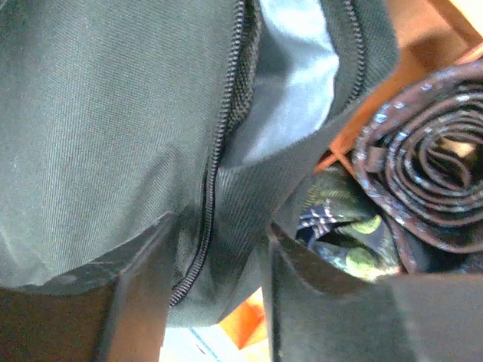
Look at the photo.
1. Cutting the print down the middle and keeping only the right piece, would you still have most of the rolled dark patterned strip at 445,163?
yes
2. To centre the rolled dark patterned strip at 445,163 in the photo, should the rolled dark patterned strip at 445,163 be slid left or right, as seen from the camera?
left
3. Panning which way, right or left, would be a mistake if you want the blue-green patterned cloth at 345,225 centred in the shot?
left
